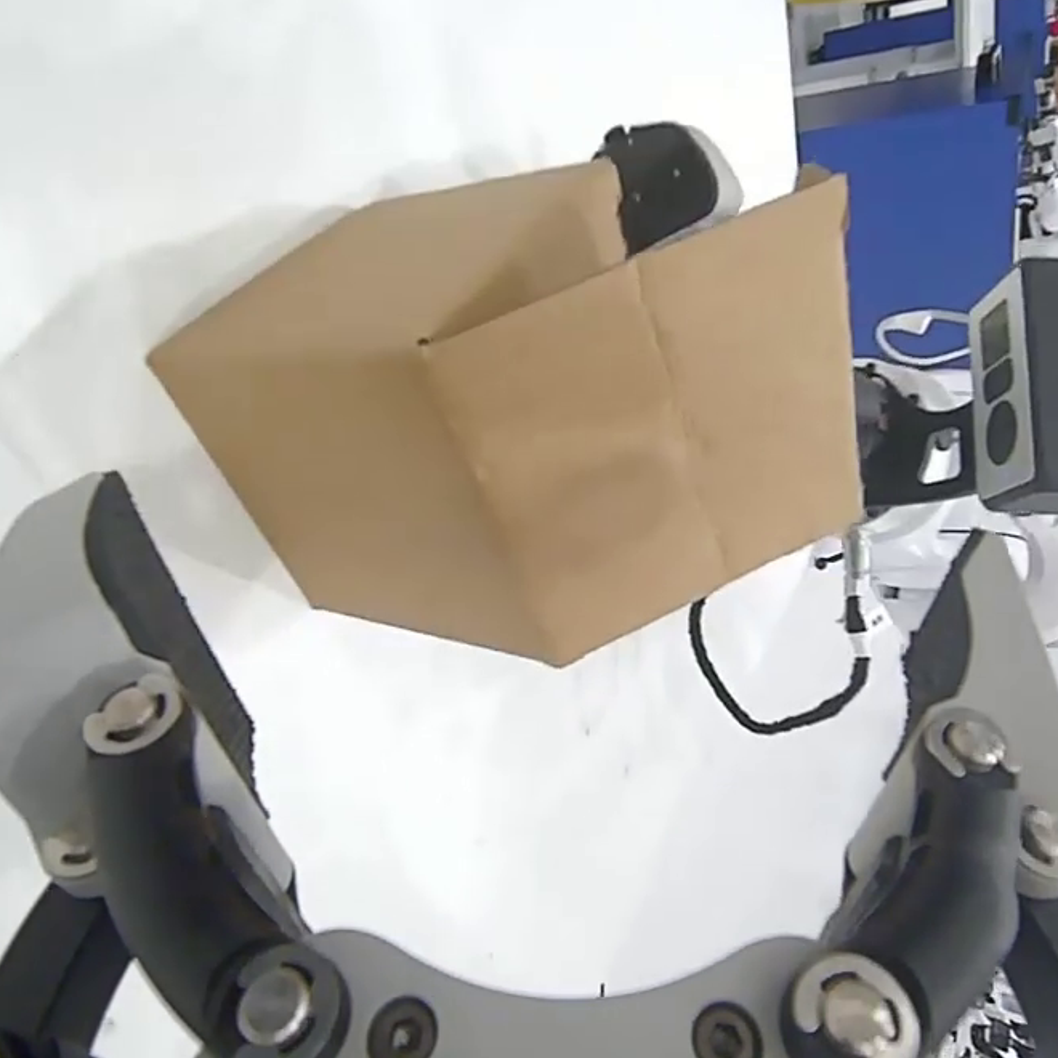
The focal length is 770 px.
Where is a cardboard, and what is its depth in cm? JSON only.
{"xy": [489, 428], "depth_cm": 13.7}
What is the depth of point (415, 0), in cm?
22.5
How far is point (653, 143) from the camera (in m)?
0.245
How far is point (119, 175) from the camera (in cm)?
15.8
